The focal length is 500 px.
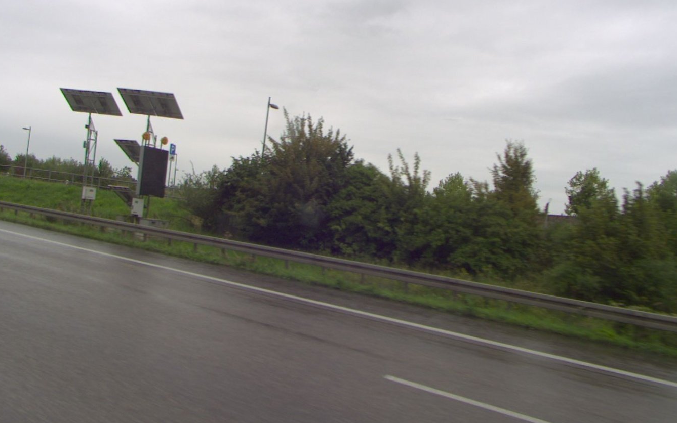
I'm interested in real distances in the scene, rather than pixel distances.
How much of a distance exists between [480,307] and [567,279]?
2384mm

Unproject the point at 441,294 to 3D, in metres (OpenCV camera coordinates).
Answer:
(3.10, 2.43, 15.29)

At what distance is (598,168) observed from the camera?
6330 centimetres

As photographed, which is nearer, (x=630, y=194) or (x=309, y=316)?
(x=309, y=316)

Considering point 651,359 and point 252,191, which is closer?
point 651,359

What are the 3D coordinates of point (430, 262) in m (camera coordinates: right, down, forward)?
(3.35, 1.80, 18.42)

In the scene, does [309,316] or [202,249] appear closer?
[309,316]

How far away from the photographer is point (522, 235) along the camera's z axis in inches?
665

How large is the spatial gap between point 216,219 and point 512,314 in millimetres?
15422

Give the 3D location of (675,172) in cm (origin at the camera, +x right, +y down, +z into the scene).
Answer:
(3456, -385, 5340)

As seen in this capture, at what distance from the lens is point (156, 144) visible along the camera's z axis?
2194cm

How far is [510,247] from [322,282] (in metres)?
6.75

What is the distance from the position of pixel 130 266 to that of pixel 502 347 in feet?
28.1

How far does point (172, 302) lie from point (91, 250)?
7603mm

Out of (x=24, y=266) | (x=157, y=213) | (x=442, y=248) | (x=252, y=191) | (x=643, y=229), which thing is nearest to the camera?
(x=24, y=266)

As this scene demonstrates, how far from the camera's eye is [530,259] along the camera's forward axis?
57.8 feet

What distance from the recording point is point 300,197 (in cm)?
1974

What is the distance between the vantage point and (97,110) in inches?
977

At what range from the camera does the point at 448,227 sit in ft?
57.1

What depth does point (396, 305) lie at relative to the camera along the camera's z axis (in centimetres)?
1194

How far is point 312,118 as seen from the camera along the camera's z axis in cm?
2078

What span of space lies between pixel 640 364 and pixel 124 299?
8687 mm

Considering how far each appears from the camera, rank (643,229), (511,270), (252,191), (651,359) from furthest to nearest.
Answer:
1. (252,191)
2. (511,270)
3. (643,229)
4. (651,359)
